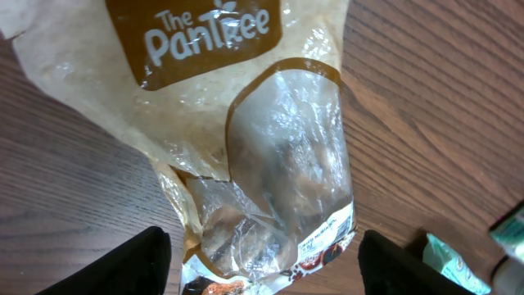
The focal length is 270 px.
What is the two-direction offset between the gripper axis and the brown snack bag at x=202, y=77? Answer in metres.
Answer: left 0.025, up 0.049
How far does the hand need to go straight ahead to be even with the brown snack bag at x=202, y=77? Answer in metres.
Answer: 0.045
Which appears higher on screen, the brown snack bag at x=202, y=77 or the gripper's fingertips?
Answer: the brown snack bag at x=202, y=77
